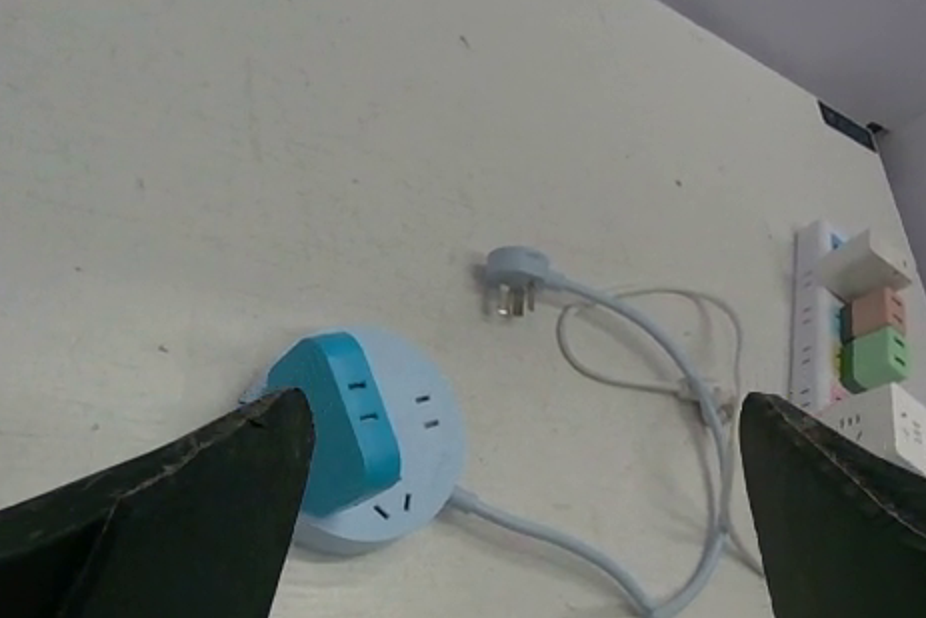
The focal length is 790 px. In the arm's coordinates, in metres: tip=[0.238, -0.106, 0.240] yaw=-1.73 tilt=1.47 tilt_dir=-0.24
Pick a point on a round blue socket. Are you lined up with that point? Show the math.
Round blue socket: at (357, 433)
Going straight down, the gripper lands at: (173, 607)
Gap right in the image ≈ 0.027 m
Gap up in the image ≈ 0.051 m
Image right, in the arm's axes = (cos(yaw), sin(yaw)) = (cos(-1.73), sin(-1.73)) = (-0.159, -0.987)
Image up, in the arm's axes = (-sin(yaw), cos(yaw)) = (0.987, -0.159)
Move = gap right × image right + gap up × image up = 0.027 × (-0.159, -0.987) + 0.051 × (0.987, -0.159) = (0.046, -0.035) m
Target = tip + move = (0.238, -0.106) + (0.046, -0.035) = (0.284, -0.141) m
Distance to move = √(0.046² + (-0.035)²) = 0.058 m
Lined up (within 0.02 m)? 0.058 ≥ 0.02, so no
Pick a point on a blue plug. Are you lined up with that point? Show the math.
Blue plug: at (513, 279)
Going straight down, the gripper lands at: (173, 607)
Gap right in the image ≈ 0.132 m
Gap up in the image ≈ 0.197 m
Image right, in the arm's axes = (cos(yaw), sin(yaw)) = (cos(-1.73), sin(-1.73)) = (-0.159, -0.987)
Image up, in the arm's axes = (-sin(yaw), cos(yaw)) = (0.987, -0.159)
Move = gap right × image right + gap up × image up = 0.132 × (-0.159, -0.987) + 0.197 × (0.987, -0.159) = (0.173, -0.162) m
Target = tip + move = (0.238, -0.106) + (0.173, -0.162) = (0.411, -0.268) m
Distance to move = √(0.173² + (-0.162)²) = 0.237 m
Lined up (within 0.02 m)? 0.237 ≥ 0.02, so no
